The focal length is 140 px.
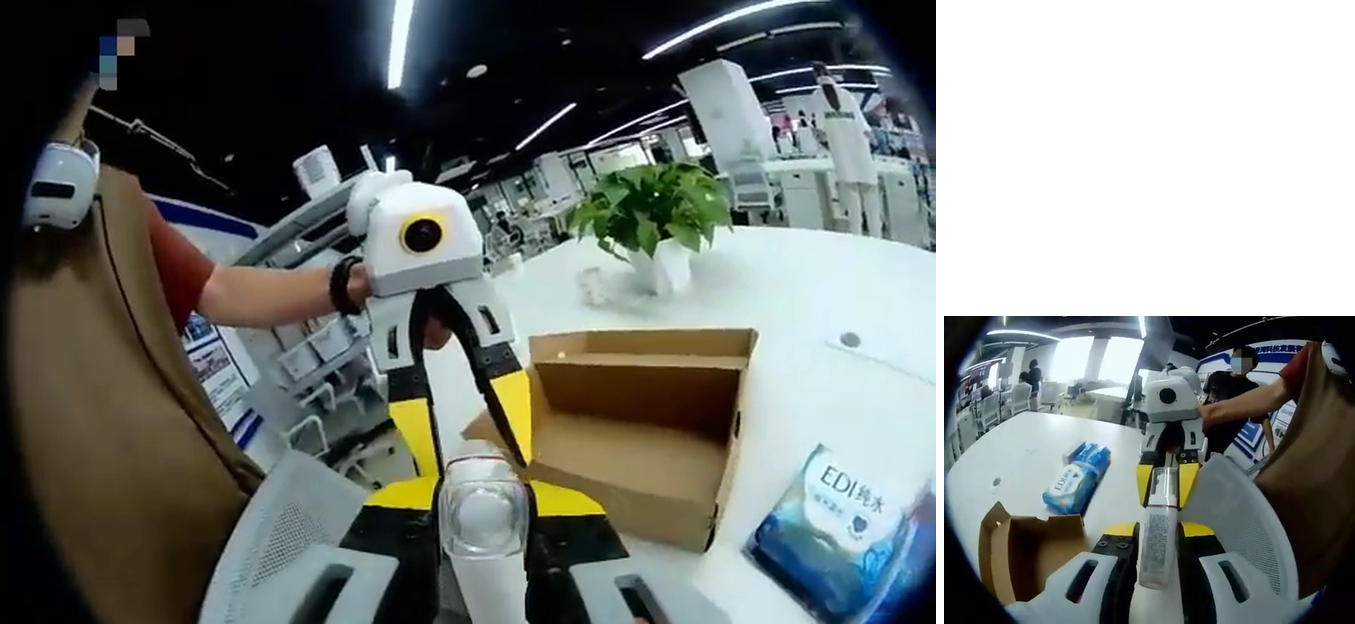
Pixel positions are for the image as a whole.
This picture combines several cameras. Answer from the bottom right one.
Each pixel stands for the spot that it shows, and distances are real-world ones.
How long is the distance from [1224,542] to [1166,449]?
0.241 metres

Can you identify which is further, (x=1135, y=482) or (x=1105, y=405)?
(x=1105, y=405)

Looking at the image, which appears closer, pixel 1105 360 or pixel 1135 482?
pixel 1135 482

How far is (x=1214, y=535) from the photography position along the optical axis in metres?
0.078

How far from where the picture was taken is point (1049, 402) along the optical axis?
234.9cm

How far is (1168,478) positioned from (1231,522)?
0.225m

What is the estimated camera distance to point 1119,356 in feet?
11.079

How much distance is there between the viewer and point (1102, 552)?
0.064m

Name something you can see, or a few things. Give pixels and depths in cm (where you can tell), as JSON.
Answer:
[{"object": "blue packet", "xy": [1077, 479], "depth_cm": 28.7}, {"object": "clear tube", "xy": [1159, 531]}, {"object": "white table", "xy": [1028, 454]}]

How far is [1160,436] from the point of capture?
18.5 centimetres

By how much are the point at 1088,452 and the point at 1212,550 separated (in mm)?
430

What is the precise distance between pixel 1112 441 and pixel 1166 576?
62.2 centimetres

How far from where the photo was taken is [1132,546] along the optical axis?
2.86 inches

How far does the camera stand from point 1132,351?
330.7cm

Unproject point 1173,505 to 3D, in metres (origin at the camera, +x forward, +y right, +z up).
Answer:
(0.118, 0.016, -0.036)

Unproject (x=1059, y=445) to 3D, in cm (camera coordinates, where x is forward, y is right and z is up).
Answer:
(47.5, -40.8, 8.0)

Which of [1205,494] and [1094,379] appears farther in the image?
[1094,379]

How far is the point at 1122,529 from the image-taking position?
0.093 metres
